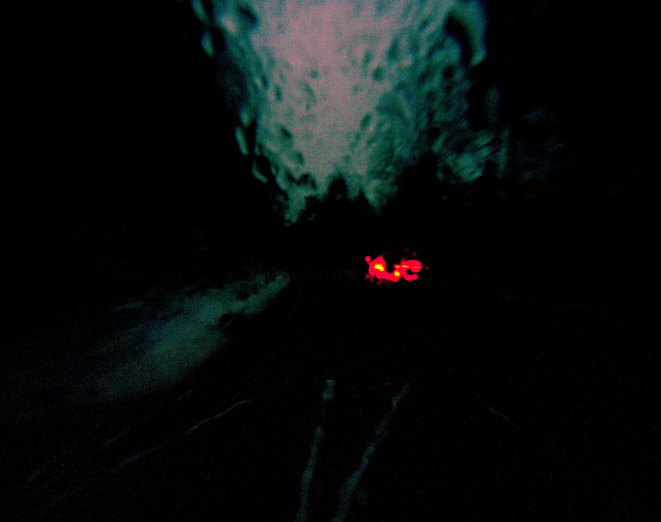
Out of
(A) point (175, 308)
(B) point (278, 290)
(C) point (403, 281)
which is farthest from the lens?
(B) point (278, 290)

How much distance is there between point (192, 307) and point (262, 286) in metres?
7.47

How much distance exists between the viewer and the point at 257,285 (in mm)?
12919

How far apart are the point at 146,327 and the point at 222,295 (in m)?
3.46

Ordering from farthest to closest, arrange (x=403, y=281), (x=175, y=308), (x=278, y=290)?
1. (x=278, y=290)
2. (x=403, y=281)
3. (x=175, y=308)

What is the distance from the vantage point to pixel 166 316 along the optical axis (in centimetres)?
516

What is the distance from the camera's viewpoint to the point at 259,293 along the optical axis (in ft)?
37.3

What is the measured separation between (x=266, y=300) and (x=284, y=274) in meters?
18.4

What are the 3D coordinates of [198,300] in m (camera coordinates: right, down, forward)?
(-3.82, 1.06, 6.63)

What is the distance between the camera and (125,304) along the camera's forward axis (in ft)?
14.9

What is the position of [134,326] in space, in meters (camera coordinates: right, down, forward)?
(-3.63, 1.15, 4.28)

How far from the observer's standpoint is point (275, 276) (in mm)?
21387

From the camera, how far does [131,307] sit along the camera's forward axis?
185 inches

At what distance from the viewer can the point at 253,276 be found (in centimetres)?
1412

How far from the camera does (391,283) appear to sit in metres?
8.05

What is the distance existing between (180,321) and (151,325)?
71 cm

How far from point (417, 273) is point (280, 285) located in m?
10.4

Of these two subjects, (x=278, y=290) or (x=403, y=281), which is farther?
(x=278, y=290)

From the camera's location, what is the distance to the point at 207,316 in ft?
20.2

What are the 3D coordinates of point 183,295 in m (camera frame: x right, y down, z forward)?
(-4.09, 0.89, 6.41)

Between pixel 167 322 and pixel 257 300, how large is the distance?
15.8ft
